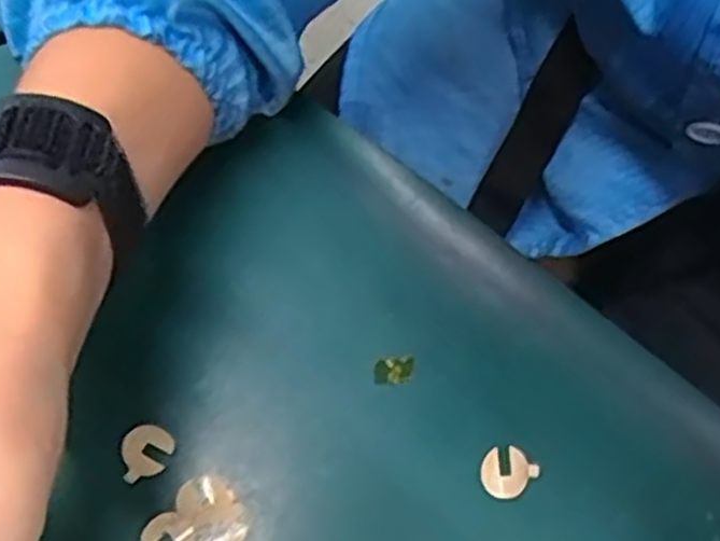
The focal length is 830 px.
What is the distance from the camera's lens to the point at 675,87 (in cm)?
34.0

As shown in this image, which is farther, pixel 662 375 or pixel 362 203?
pixel 362 203

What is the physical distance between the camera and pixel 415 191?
33.5cm

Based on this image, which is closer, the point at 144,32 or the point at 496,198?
the point at 144,32

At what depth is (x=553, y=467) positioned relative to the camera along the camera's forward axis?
290mm

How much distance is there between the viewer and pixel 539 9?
0.479 metres

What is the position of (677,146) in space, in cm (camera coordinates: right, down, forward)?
(15.5, -6.1, 39.9)

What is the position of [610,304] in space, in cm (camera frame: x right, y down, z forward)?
(17.1, 2.3, 55.8)

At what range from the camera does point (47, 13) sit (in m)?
0.279

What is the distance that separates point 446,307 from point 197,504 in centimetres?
11.6

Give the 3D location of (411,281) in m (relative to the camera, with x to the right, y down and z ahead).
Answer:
(0.020, 0.004, 0.322)

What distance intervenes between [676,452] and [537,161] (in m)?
0.257

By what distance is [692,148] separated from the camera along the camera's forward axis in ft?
1.274

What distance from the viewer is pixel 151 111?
273mm

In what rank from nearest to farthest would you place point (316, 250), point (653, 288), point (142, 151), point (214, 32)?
1. point (142, 151)
2. point (214, 32)
3. point (316, 250)
4. point (653, 288)

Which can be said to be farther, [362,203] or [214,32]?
[362,203]

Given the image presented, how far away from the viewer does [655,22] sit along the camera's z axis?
310 millimetres

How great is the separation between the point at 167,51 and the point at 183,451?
0.138m

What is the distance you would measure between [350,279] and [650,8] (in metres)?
0.155

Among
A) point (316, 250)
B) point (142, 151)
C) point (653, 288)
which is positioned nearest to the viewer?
point (142, 151)

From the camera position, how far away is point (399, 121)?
1.789 ft

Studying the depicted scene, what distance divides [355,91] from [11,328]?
392 mm
